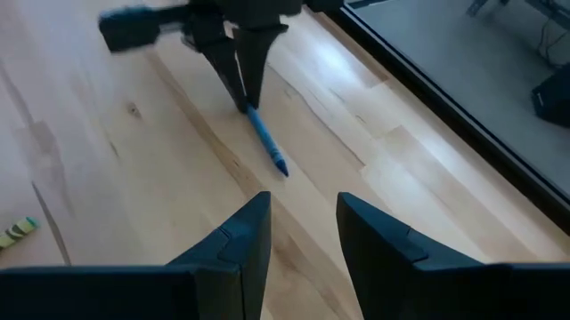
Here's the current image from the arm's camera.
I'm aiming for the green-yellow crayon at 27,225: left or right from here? left
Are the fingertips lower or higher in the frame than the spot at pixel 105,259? Higher
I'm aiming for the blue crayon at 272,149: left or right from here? left
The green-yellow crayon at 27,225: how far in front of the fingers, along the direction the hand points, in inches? 2.5
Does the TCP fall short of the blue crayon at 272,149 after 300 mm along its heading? No
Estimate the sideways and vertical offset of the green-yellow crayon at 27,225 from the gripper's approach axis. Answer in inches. left: 7.0, down: 2.0
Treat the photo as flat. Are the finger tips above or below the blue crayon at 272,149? Below
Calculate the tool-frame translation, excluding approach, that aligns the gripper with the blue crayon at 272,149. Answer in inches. left: 0.9, down: 1.0
